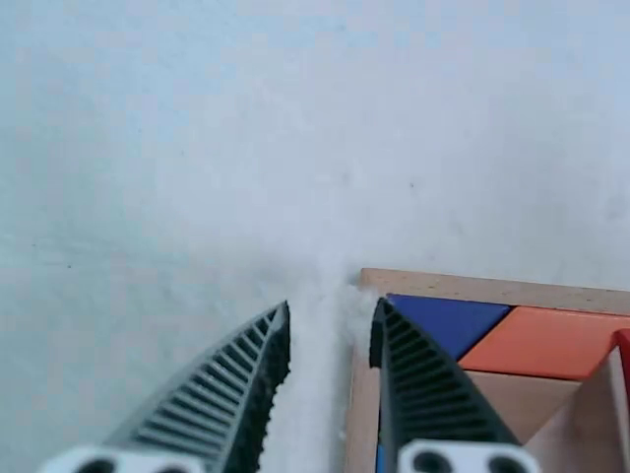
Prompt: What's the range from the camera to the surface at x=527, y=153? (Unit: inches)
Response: Around 7.0in

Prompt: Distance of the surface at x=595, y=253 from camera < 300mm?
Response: Yes

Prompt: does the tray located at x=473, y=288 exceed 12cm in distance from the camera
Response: Yes

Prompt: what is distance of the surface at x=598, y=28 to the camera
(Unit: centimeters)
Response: Around 19.1cm

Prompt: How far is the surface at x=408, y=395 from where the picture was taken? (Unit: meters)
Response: Around 0.095m

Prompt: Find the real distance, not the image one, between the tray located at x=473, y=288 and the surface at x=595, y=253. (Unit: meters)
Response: Around 0.052m

